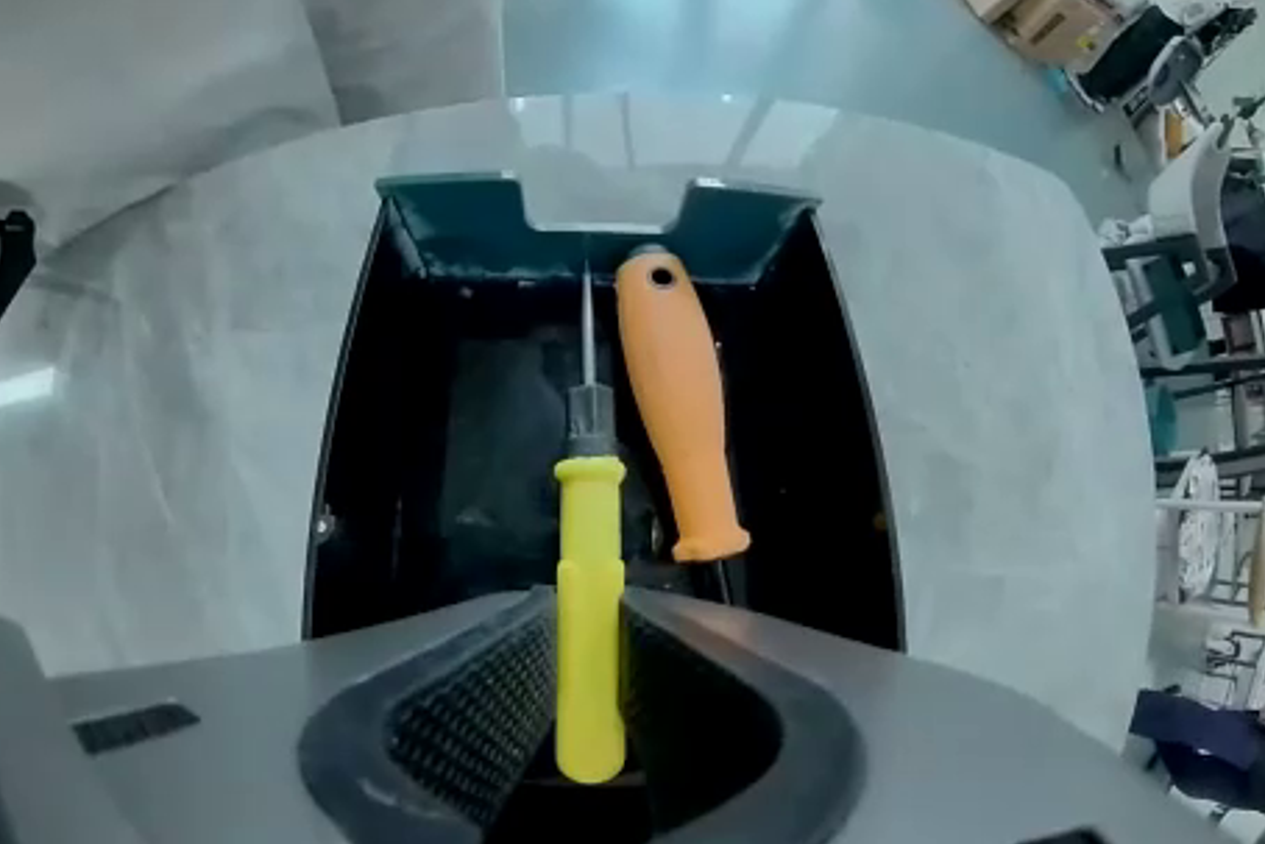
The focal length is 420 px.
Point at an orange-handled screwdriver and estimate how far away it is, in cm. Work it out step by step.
Location: (670, 349)
Edge pixels: (644, 251), (721, 559)
Size in the image = sqrt((721 - 644)^2 + (559 - 251)^2) = 317 px
True size ≈ 9.4 cm
Distance = focal length * true size / size in the image = 420 * 9.4 / 317 = 12.5 cm
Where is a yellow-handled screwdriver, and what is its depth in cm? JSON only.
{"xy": [589, 577], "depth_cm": 11.1}
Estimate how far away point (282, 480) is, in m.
0.14
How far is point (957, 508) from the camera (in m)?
0.15
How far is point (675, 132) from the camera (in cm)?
16.8
